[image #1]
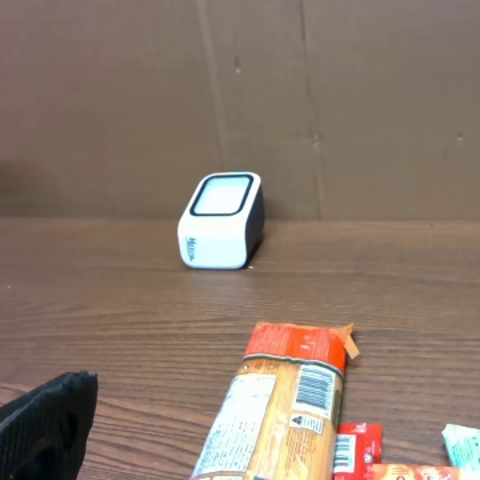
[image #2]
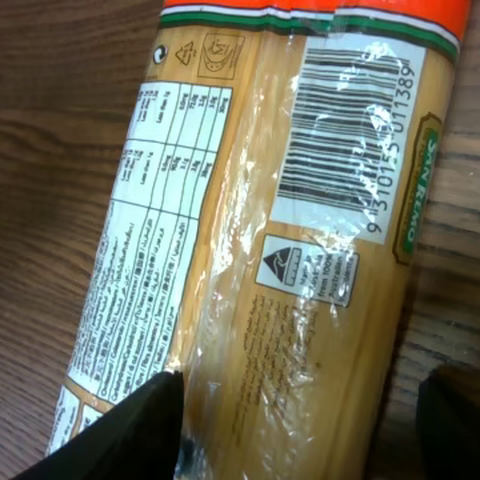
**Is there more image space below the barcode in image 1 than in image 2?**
No.

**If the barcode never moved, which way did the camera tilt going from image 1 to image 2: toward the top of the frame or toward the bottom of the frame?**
Toward the bottom of the frame.

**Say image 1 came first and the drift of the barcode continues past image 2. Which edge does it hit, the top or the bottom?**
The top.

